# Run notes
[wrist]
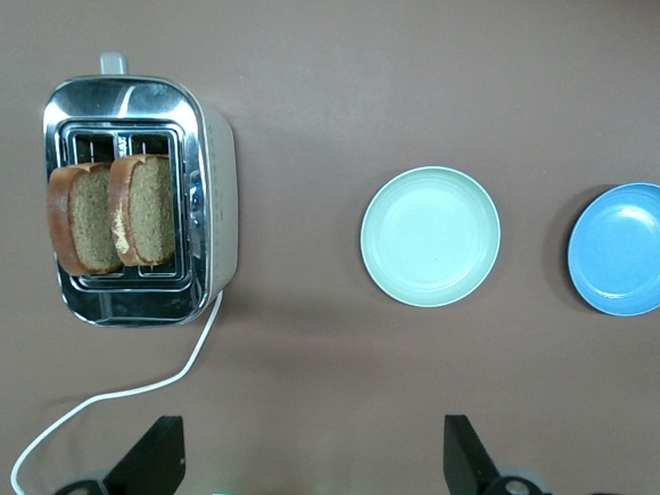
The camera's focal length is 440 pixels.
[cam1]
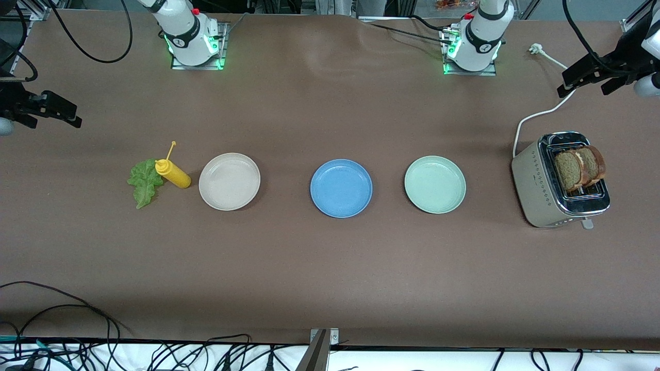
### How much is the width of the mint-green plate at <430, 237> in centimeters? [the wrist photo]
20.1

